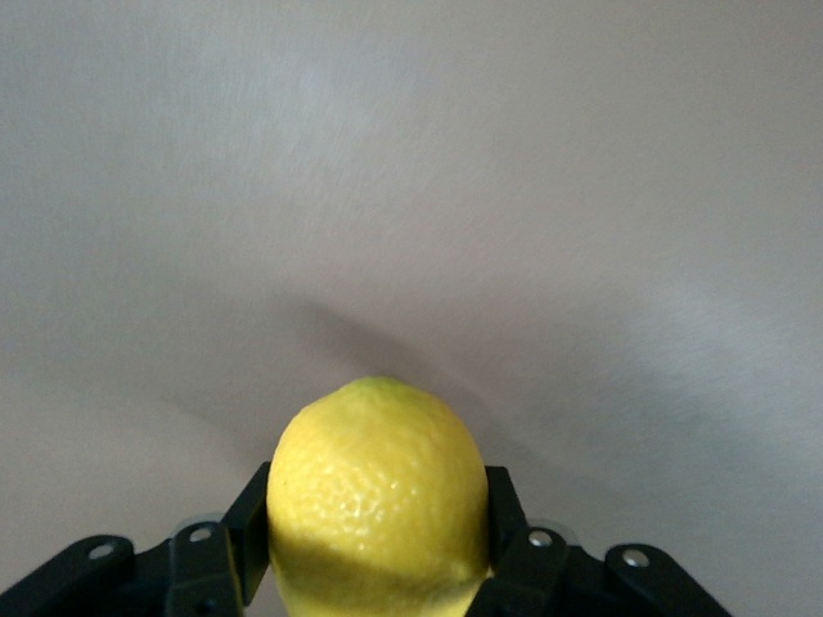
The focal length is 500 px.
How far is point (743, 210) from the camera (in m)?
0.179
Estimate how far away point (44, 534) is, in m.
0.203
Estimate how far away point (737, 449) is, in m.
0.193
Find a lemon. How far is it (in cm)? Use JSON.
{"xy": [378, 495], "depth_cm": 11.7}
